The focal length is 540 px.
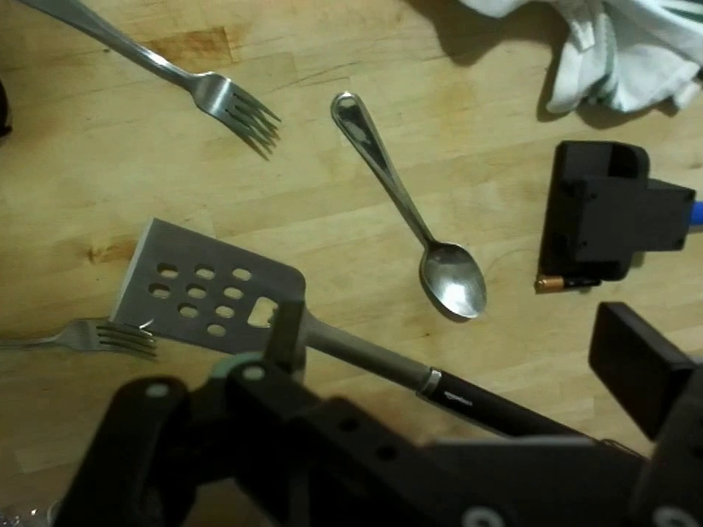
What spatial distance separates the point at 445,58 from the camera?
14.71 inches

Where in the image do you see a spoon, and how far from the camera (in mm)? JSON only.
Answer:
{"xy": [415, 221], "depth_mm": 402}

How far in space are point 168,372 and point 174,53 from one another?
0.794 feet

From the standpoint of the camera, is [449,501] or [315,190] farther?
[315,190]

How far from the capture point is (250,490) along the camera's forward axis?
11.3cm

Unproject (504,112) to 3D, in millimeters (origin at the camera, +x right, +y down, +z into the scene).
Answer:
(111, -109, 390)

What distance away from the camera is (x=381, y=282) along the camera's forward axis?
1.390 feet

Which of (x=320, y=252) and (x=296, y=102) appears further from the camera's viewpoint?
(x=320, y=252)

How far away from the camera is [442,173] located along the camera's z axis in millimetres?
400

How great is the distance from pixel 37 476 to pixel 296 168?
1.122 ft

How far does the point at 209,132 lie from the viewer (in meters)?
0.375

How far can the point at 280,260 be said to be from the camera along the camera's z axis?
1.345ft

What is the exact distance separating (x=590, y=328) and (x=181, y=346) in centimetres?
33.7

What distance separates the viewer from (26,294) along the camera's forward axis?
399 millimetres

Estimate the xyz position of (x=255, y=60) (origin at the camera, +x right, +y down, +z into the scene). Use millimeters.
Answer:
(-65, -137, 362)

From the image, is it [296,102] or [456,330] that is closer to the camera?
[296,102]

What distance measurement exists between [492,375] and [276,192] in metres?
0.239

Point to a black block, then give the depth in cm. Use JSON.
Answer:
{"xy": [613, 212], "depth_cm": 37.6}

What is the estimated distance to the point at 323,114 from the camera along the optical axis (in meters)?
0.378
